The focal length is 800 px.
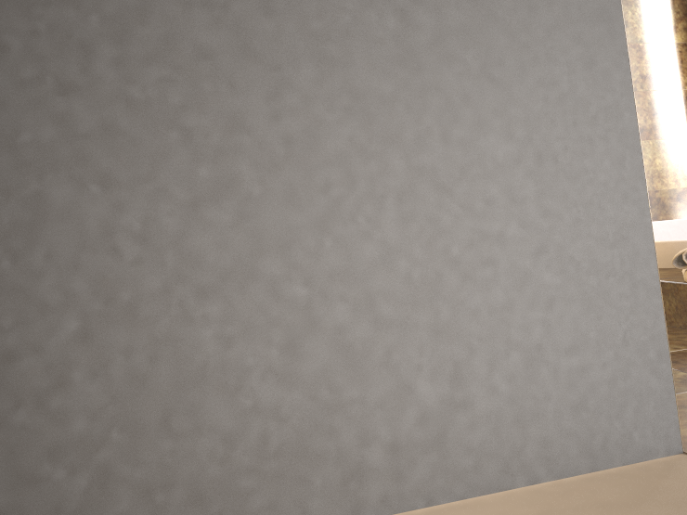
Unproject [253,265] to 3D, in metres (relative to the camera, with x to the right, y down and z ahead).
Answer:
(-0.12, 0.01, 1.09)

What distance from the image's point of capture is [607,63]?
1.22 metres

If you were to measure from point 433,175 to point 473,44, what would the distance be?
211 mm

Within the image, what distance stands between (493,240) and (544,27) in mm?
340

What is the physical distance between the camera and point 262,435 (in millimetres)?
1104

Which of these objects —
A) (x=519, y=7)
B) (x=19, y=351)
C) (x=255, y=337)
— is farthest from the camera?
(x=519, y=7)

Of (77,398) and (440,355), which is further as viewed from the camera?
(440,355)

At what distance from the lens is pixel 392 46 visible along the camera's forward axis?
1.13 metres

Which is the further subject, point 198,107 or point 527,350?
point 527,350

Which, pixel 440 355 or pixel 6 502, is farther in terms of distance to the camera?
pixel 440 355

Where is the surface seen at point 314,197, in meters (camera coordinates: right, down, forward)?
(-0.04, -0.08, 1.11)

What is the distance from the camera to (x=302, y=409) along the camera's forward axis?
1.12 meters

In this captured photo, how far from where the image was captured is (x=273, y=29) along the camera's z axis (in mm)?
1086

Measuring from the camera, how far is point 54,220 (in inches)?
40.4

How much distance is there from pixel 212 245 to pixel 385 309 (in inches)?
9.9

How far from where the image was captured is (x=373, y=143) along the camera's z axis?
1.13 meters

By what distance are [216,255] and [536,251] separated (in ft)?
1.52

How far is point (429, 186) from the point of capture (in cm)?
115

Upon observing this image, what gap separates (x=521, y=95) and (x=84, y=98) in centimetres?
62

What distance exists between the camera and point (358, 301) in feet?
3.71

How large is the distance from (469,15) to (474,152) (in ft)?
0.68

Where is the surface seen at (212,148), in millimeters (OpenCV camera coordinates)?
(-175, -144, 1071)

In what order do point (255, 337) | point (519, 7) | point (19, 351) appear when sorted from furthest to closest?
point (519, 7) > point (255, 337) > point (19, 351)
